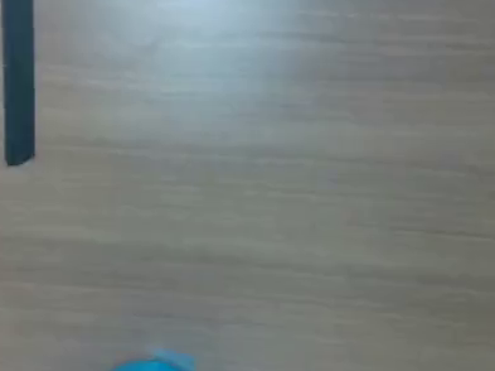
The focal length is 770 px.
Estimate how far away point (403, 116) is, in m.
0.52
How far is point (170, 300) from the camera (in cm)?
57.5
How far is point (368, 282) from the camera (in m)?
0.55
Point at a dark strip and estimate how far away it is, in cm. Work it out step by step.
Location: (17, 51)
Edge pixels: (2, 51), (34, 51)
Size in pixels = 34 − 2 = 32 px
True size ≈ 2.3 cm
Depth = focal length × true size ÷ size in pixels = 770 × 2.3 ÷ 32 = 55.3 cm
